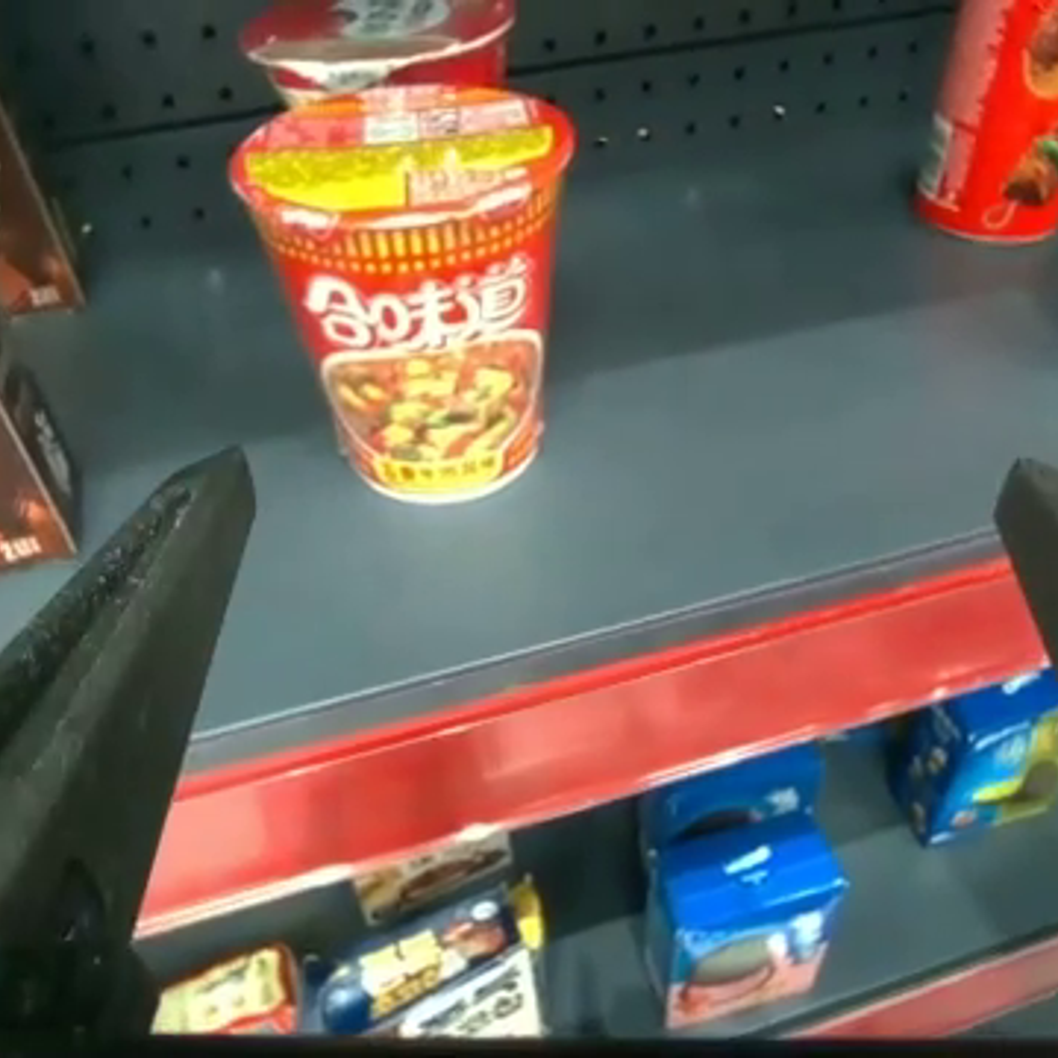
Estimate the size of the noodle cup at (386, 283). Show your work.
Real span ≈ 12.1 cm
Edge pixels: (364, 481), (409, 89)
Span in pixels = √((409 - 364)² + (481 - 89)²) = 395 px
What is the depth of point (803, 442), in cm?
33.7
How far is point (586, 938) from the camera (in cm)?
63.6
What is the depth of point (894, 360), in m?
0.371
